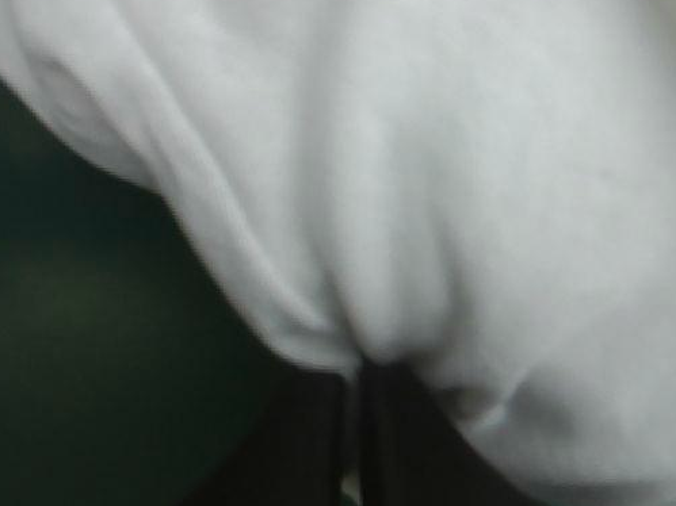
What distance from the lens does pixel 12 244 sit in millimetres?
102

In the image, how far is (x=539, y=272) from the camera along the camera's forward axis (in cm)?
10.3

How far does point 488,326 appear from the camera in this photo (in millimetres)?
105

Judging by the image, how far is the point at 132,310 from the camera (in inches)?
4.31

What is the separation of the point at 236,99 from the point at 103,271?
0.035 m

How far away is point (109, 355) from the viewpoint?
0.370ft

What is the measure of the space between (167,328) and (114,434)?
2.4 cm

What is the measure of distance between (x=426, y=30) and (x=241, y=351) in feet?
0.199

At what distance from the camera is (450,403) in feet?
0.365

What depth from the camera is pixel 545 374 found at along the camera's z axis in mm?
108

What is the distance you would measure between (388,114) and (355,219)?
0.053ft

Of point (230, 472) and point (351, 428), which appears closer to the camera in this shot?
point (230, 472)

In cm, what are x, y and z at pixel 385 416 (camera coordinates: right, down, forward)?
(0.6, 2.1, 9.0)

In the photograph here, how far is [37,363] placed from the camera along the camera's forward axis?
0.112 meters

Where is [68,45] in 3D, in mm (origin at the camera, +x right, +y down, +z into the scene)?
(-36, -28, 89)

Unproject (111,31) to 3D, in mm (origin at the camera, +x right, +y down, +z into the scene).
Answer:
(-31, -30, 90)

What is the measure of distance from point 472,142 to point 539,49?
0.017 metres

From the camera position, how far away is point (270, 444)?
0.273 feet
